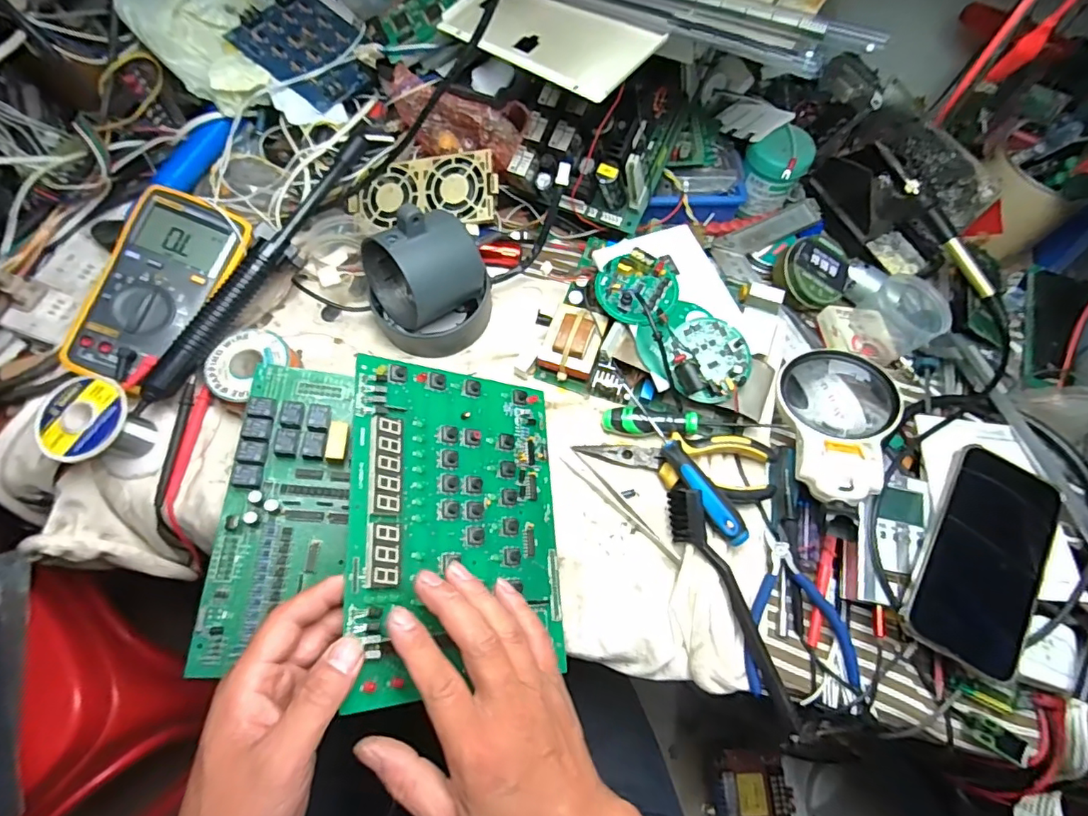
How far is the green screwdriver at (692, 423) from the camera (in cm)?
45.3
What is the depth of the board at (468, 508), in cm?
37.1
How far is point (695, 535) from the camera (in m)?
0.384
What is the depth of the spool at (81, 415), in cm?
39.2
